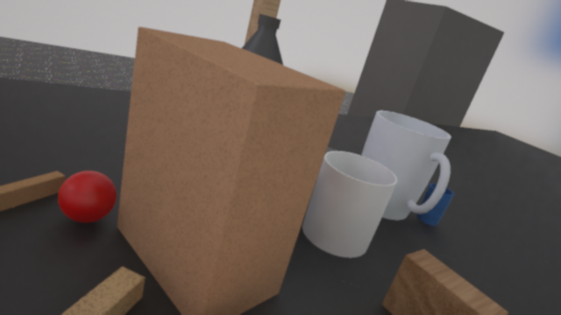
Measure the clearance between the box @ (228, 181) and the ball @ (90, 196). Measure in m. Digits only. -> 0.006
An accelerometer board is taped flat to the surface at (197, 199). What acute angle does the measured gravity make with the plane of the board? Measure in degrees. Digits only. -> 0
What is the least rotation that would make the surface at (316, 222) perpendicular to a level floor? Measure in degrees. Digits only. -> 1
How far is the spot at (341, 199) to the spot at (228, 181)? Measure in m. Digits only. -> 0.165
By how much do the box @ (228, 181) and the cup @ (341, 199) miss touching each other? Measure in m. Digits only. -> 0.080
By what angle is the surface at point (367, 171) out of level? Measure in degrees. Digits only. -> 90
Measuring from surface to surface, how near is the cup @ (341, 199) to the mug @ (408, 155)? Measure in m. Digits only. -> 0.049
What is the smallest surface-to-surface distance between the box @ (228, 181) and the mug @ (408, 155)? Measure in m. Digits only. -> 0.202
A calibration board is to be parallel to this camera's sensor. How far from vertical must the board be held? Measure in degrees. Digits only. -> 21
